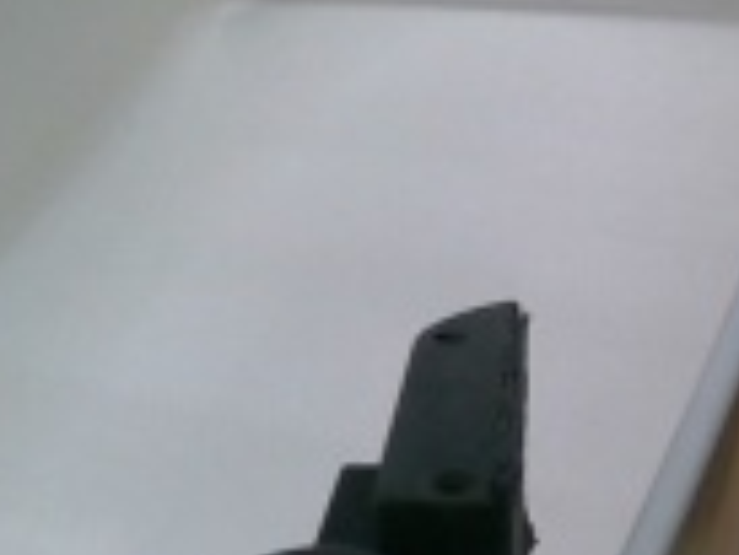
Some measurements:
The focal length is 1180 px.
the surface at [693, 2] vs the surface at [736, 164] nearer: the surface at [736, 164]
d(the surface at [628, 110], the surface at [655, 83]): 0.9 cm
nearest to cam (the surface at [552, 476]|the surface at [655, 83]): the surface at [552, 476]
distance from camera to the surface at [628, 110]: 24.5 cm
straight-line distance the surface at [56, 202] to the surface at [693, 2]: 15.1 cm
the surface at [196, 476] distance from lens: 21.5 cm
the surface at [56, 202] z distance from camera: 28.2 cm
the surface at [196, 476]–the surface at [736, 164] distance: 11.8 cm
